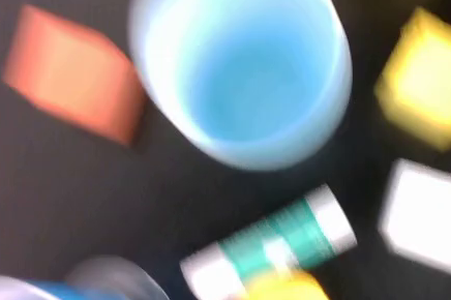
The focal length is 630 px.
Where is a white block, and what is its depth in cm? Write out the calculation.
Location: (429, 207)
Endpoints: (412, 259), (440, 172)
Span in the image = √((440 − 412)² + (259 − 172)²) = 91 px
Physical span ≈ 4.9 cm
Depth = focal length × physical span / span in the image = 630 × 4.9 / 91 = 33.9 cm
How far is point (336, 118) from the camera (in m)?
0.34
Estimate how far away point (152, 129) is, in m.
0.35
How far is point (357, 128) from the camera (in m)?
0.35
